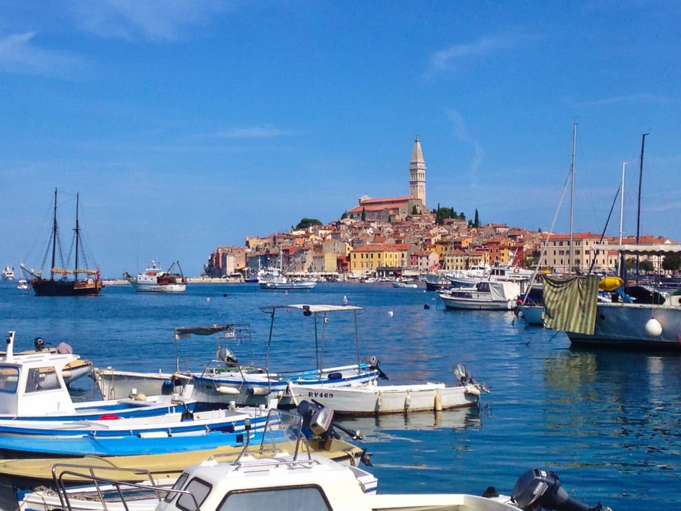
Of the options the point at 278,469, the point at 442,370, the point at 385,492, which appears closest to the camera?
the point at 278,469

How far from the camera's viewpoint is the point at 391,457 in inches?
528

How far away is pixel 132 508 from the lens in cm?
765

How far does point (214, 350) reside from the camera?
3478 cm

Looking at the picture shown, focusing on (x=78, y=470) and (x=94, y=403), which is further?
(x=94, y=403)

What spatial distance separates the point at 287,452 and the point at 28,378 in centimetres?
714

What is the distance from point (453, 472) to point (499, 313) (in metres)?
45.2

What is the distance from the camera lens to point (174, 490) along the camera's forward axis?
19.3ft

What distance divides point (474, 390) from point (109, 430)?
339 inches

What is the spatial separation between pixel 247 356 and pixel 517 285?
3657cm

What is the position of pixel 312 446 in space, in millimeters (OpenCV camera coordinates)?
(-352, 2380, 9906)

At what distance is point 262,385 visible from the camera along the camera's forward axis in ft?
56.5

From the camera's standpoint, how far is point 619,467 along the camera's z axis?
1284 centimetres

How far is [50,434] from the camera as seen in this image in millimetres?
11422

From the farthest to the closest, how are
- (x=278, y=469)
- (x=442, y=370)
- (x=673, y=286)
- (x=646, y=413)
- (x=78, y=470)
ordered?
(x=673, y=286) > (x=442, y=370) > (x=646, y=413) > (x=78, y=470) > (x=278, y=469)

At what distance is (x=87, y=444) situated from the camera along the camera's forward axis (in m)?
11.1

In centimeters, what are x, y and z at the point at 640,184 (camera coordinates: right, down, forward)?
(1610, -381, 4278)

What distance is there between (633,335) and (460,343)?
359 inches

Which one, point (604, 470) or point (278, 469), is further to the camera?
point (604, 470)

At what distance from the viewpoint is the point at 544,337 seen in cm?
3741

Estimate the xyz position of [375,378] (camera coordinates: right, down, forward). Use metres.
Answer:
(0.83, 2.92, 18.84)

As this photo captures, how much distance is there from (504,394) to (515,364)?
722cm

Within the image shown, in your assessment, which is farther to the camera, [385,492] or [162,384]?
[162,384]
